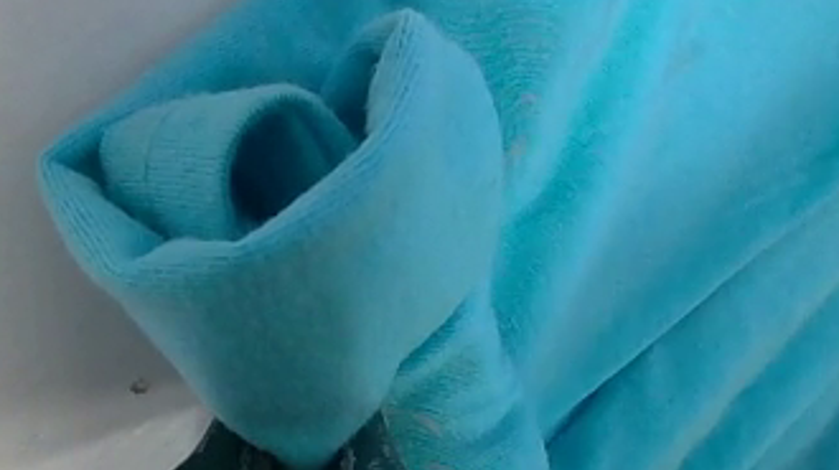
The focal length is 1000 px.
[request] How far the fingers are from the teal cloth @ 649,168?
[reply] 7cm
